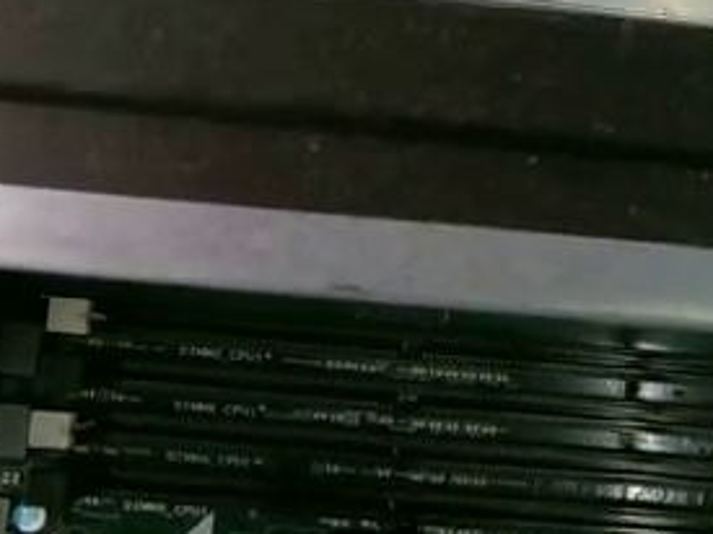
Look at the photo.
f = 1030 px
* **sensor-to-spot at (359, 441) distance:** 20.6 centimetres
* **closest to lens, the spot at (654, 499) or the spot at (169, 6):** the spot at (169, 6)
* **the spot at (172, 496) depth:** 20.3 centimetres
